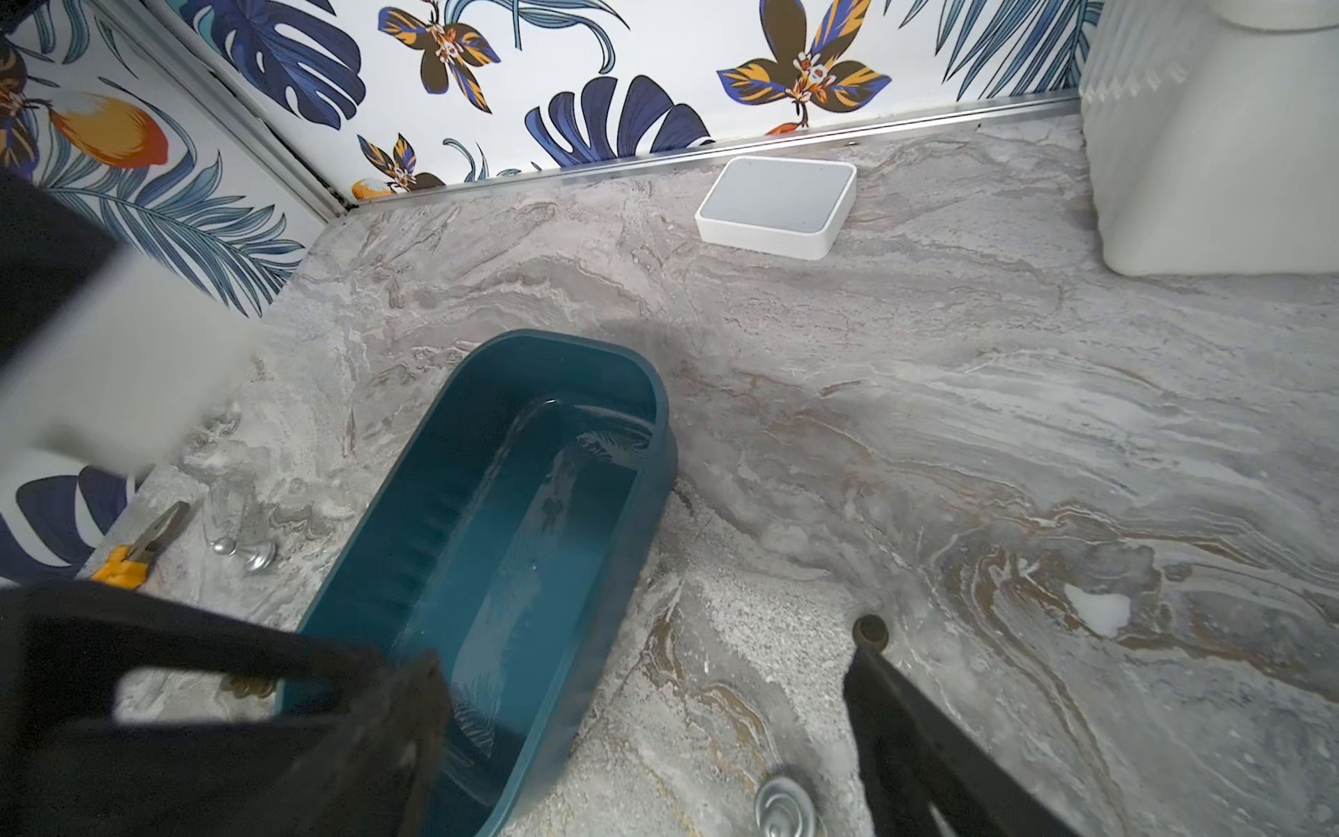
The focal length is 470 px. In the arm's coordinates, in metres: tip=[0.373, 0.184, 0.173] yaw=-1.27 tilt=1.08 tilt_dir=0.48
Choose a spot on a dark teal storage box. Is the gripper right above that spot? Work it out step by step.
Dark teal storage box: pixel (490, 562)
Where the gripper would land: (760, 714)
Error right in the image ≈ -0.167 m
Error up in the image ≈ 0.082 m
Image right, in the arm's axes = (cos(yaw), sin(yaw)) = (cos(-1.27), sin(-1.27)) = (0.296, -0.955)
Image up, in the arm's axes = (-sin(yaw), cos(yaw)) = (0.955, 0.296)
Move = error right × image right + error up × image up = -0.167 × (0.296, -0.955) + 0.082 × (0.955, 0.296) = (0.029, 0.184) m
Goal = tip + move = (0.373, 0.184) + (0.029, 0.184) = (0.402, 0.368) m
Length of the move = √(0.029² + 0.184²) = 0.186 m
Lined up (within 0.02 m)? 0.186 ≥ 0.02, so no
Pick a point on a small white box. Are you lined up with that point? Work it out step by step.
Small white box: pixel (774, 207)
Where the gripper would land: (760, 714)
Error right in the image ≈ 0.052 m
Error up in the image ≈ 0.299 m
Image right, in the arm's axes = (cos(yaw), sin(yaw)) = (cos(-1.27), sin(-1.27)) = (0.296, -0.955)
Image up, in the arm's axes = (-sin(yaw), cos(yaw)) = (0.955, 0.296)
Move = error right × image right + error up × image up = 0.052 × (0.296, -0.955) + 0.299 × (0.955, 0.296) = (0.301, 0.039) m
Goal = tip + move = (0.373, 0.184) + (0.301, 0.039) = (0.674, 0.223) m
Length of the move = √(0.301² + 0.039²) = 0.304 m
Lined up (within 0.02 m)? 0.304 ≥ 0.02, so no
